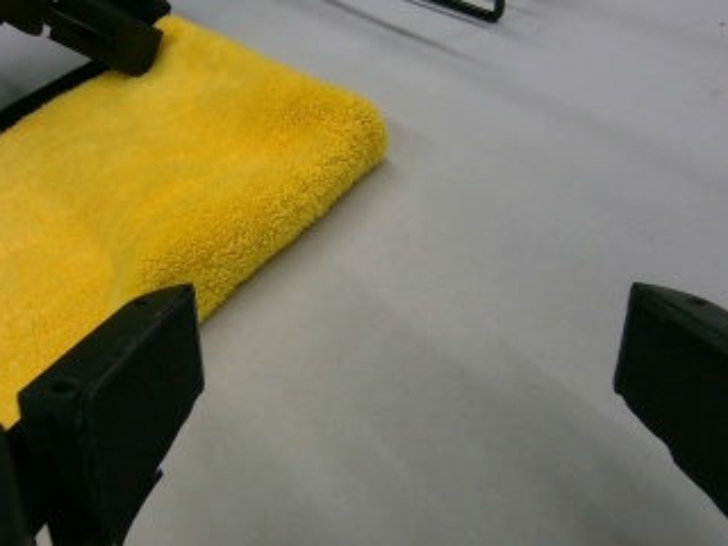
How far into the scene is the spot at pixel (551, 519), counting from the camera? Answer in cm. 11.1 cm
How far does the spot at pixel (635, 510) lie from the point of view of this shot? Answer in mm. 109 mm
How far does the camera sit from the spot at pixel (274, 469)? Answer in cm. 12.8 cm
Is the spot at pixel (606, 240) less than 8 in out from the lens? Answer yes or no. yes
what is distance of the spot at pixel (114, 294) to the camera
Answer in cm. 14.8 cm
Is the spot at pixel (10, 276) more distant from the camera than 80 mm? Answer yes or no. yes
